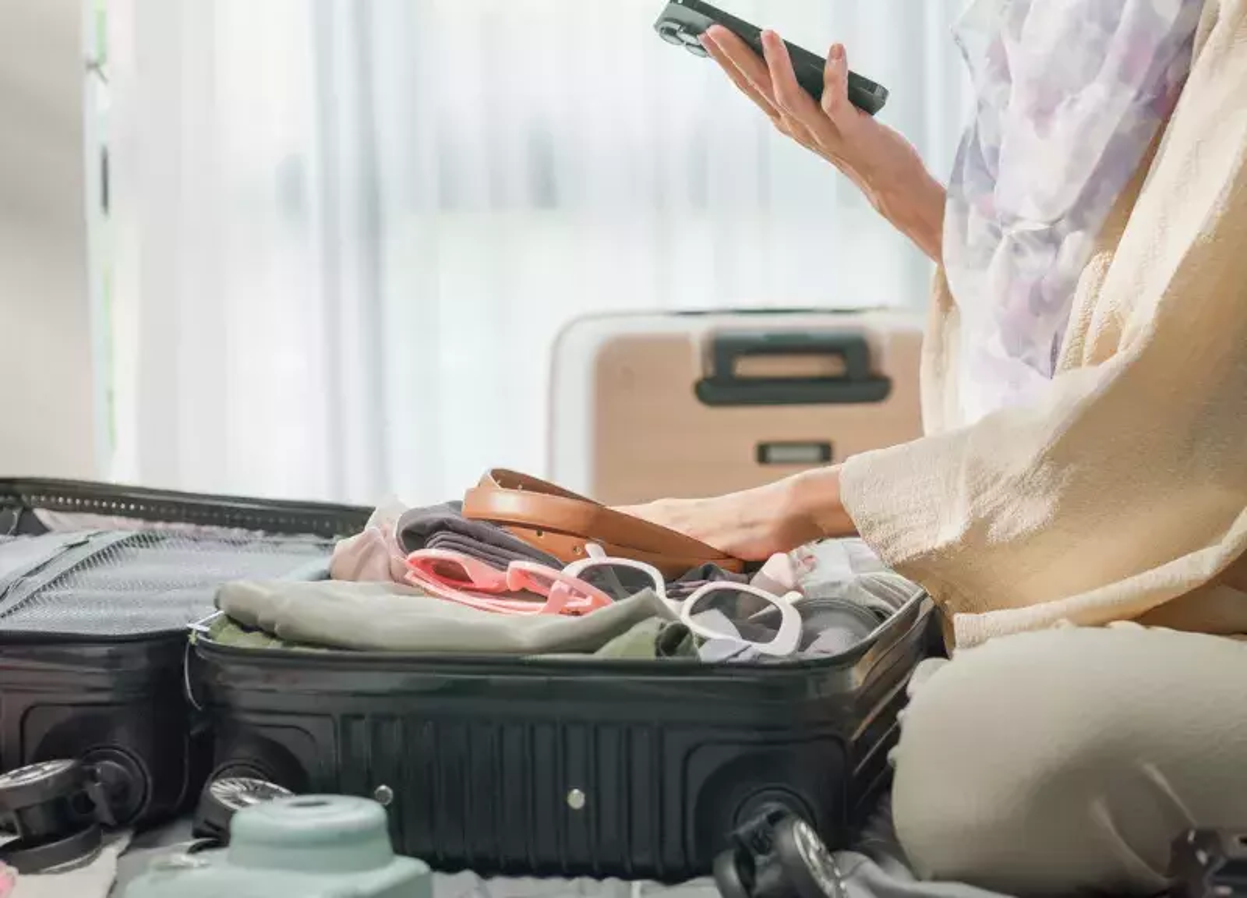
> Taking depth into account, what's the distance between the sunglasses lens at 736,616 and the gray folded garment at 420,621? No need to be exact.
Roughly 18 cm in a straight line.
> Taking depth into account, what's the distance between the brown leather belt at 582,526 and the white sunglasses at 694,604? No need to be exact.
Roughly 10 cm in a straight line.
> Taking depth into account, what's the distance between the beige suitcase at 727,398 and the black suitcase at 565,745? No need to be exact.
Roughly 101 cm in a straight line.
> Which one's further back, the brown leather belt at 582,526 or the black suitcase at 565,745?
I think the brown leather belt.
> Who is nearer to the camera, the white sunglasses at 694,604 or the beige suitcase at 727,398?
the white sunglasses
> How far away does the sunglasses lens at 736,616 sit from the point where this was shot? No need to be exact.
Approximately 105 cm.
